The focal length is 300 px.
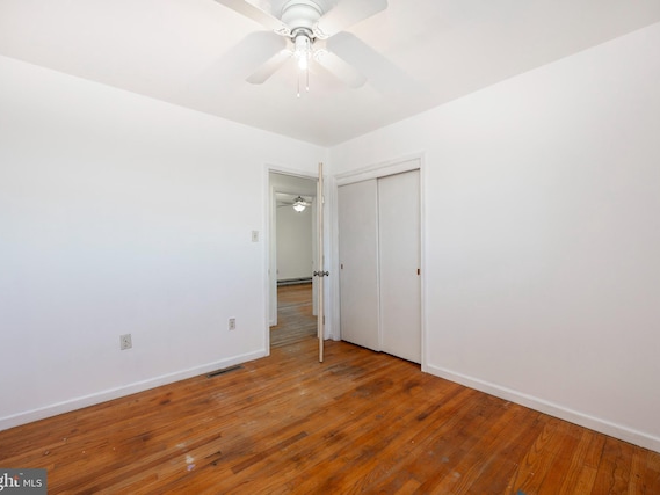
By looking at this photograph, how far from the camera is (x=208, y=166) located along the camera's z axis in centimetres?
299

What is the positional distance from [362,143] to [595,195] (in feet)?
7.37

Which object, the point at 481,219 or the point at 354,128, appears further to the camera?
the point at 354,128

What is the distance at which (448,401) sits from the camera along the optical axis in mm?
2349

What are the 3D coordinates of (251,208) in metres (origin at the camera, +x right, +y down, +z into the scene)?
(-0.84, -0.42, 3.26)

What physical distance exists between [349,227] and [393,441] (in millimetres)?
2342

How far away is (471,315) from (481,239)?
26.1 inches

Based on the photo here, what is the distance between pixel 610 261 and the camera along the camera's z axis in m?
1.88

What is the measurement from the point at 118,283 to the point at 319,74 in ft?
7.54

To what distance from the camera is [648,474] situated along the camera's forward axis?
5.13 feet

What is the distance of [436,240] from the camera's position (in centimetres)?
279

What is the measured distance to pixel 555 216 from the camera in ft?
6.88

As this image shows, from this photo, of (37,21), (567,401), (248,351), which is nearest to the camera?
(37,21)

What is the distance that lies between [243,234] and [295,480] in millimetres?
2236

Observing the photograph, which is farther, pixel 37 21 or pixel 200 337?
pixel 200 337

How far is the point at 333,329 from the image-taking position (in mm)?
3940

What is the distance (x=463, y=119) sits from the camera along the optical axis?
258 centimetres

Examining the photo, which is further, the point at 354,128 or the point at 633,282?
the point at 354,128

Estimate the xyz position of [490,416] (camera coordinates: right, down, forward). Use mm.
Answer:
(1147, 1211, 2135)

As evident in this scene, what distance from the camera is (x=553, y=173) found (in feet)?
6.87

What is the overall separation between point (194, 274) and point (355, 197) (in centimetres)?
195

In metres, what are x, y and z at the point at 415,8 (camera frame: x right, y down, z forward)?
(0.45, -1.26, 1.58)

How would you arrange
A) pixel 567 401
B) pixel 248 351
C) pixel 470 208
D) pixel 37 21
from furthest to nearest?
1. pixel 248 351
2. pixel 470 208
3. pixel 567 401
4. pixel 37 21
